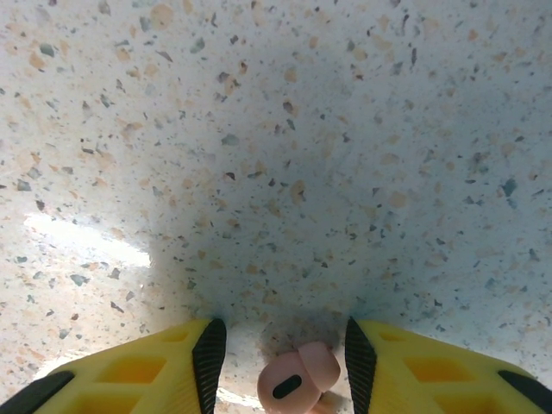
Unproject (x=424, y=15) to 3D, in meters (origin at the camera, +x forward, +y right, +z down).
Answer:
(0.069, 0.031, -0.040)

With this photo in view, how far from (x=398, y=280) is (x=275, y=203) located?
3.9 cm

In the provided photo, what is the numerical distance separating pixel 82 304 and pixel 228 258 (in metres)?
0.042

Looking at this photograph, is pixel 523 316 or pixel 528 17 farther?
pixel 523 316

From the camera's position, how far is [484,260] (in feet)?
0.285

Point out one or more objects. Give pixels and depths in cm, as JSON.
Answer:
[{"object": "small salmon-pink stemmed earbud", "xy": [297, 383], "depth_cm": 8.6}, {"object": "speckled stone-pattern tabletop", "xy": [276, 130], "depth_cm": 7.6}]

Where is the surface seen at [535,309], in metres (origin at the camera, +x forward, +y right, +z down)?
(0.091, 0.071, 0.027)

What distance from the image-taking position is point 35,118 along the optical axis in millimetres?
75

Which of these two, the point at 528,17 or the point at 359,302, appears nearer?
the point at 528,17

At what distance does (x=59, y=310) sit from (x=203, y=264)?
42mm

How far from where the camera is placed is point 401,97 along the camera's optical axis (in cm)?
7.4

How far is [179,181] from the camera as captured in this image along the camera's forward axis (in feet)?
0.261

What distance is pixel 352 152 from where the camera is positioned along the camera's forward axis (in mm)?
78

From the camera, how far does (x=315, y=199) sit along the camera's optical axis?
81 millimetres

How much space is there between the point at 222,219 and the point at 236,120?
24 millimetres

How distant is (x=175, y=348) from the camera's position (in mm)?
72

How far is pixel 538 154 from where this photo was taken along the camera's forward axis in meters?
0.078
